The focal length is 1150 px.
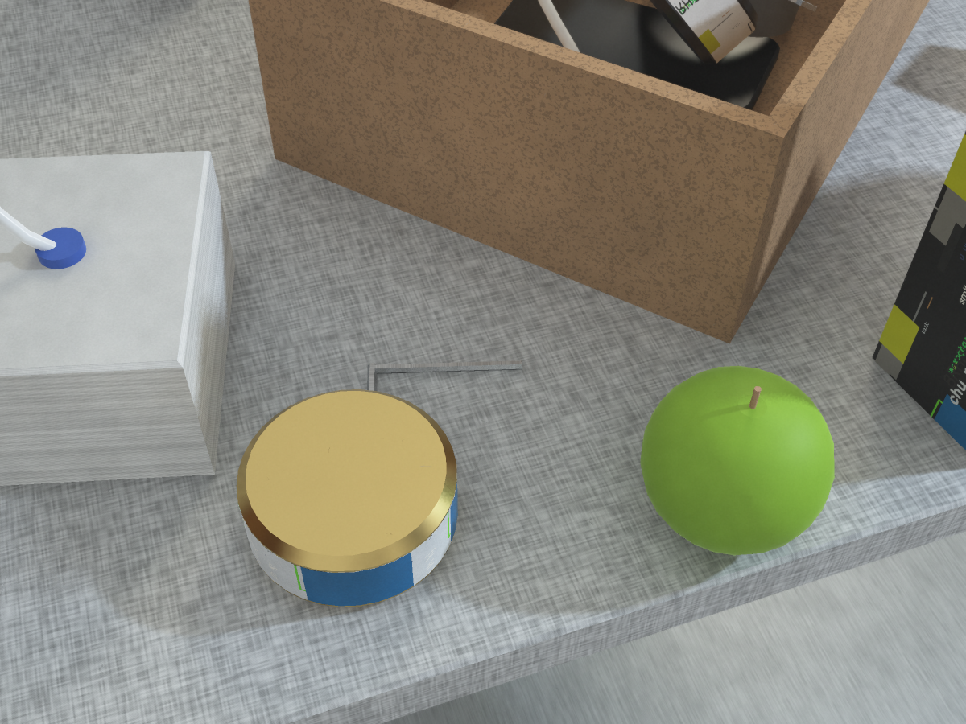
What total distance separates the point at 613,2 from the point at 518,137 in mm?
225

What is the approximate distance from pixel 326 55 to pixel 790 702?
1.041 m

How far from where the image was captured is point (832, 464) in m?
0.428

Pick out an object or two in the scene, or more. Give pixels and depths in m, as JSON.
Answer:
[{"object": "can", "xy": [348, 497], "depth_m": 0.432}]

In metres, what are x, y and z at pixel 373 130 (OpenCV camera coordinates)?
(-0.053, -0.112, 0.556)

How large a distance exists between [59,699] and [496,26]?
1.039 ft

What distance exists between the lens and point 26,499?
472mm

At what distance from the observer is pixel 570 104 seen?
48.2 centimetres

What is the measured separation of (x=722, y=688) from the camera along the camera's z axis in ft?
4.367

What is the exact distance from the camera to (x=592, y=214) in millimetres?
519

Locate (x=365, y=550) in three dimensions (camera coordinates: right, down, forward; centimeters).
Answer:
(-4.3, 6.9, 41.7)

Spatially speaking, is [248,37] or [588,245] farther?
[248,37]

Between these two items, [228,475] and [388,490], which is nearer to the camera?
[388,490]

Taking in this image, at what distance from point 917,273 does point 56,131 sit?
0.448 m

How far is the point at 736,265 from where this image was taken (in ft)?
1.623

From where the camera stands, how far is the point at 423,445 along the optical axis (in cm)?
44.8

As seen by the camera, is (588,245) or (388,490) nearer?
(388,490)

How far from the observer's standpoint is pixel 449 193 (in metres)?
0.559
